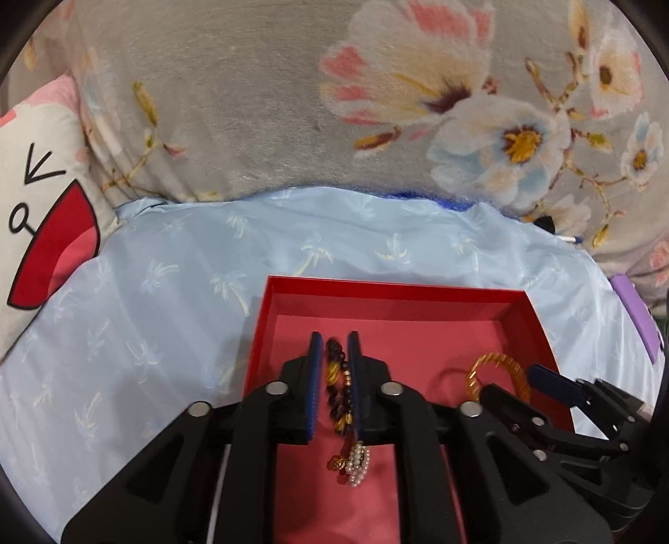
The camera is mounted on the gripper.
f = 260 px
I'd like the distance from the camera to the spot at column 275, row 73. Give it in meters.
Roughly 0.20 m from the viewpoint.
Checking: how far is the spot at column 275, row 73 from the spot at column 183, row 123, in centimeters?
Looks like 13 cm.
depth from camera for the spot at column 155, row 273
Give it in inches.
9 in from the camera.
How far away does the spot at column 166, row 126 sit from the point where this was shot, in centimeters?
That's 23 cm.
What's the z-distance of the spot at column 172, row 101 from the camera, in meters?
Approximately 0.21 m.
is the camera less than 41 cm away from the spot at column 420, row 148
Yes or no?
Yes
